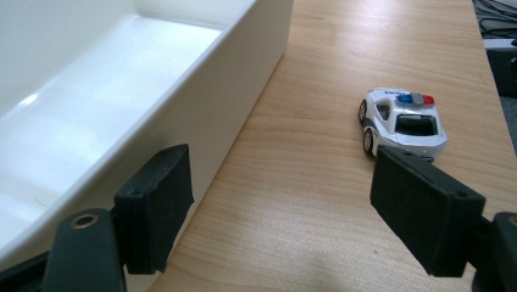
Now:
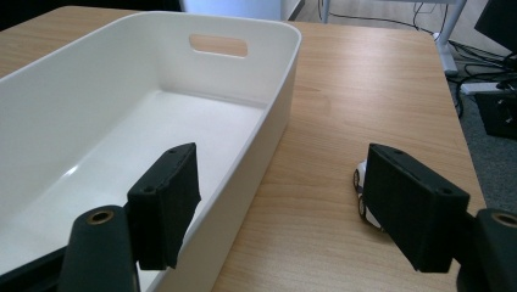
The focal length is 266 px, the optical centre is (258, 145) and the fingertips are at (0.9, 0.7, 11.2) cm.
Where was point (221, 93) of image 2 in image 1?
[207, 18]
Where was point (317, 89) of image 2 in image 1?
[321, 17]
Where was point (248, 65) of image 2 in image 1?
out of view
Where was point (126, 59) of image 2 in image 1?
out of view
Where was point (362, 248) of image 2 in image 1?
[364, 187]
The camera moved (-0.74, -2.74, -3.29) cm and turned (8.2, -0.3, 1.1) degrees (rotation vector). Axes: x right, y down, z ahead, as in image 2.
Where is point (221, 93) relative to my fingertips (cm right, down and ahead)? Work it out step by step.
Match in image 1: (207, 18)
Lens distortion: small
Without the rotation = (207, 18) rotated by (-8.2, 0.3, -1.1) degrees = (209, 63)
Disparity in y = 63 - 93 = -30 px
Pixels from centre = 63 - 145 = -82 px
Depth = (focal length × move down - pixels from centre × move ahead) / disparity = (266 × (-2.74) - (-82) × (-3.29)) / (-30) = (-728.84 - 269.78) / (-30) = -998.62 / (-30) = 33.3 cm
Right of the camera = (x - centre x) × depth / focal length = (221 - 258) × 33.3 / 266 = -4.6 cm
Down from the camera = (y - centre y) × depth / focal length = (93 - 145) × 33.3 / 266 = -6.5 cm
From the fingertips = (right, down, depth) - fingertips = (-4.6, -6.5, 33.3) - (0.9, 0.7, 11.2) = (-5.5, -7.2, 22.1) cm
Between the fingers? no
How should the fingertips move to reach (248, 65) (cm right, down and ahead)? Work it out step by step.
Match in image 1: out of view, so can't triangulate
Depth by eye ≈ 29.3 cm
Right of the camera = (x - centre x) × depth / focal length = (248 - 258) × 29.3 / 266 = -1.1 cm
Down from the camera = (y - centre y) × depth / focal length = (65 - 145) × 29.3 / 266 = -8.8 cm
From the fingertips = (right, down, depth) - fingertips = (-1.1, -8.8, 29.3) - (0.9, 0.7, 11.2) = (-2.0, -9.5, 18.1) cm
Between the fingers? no
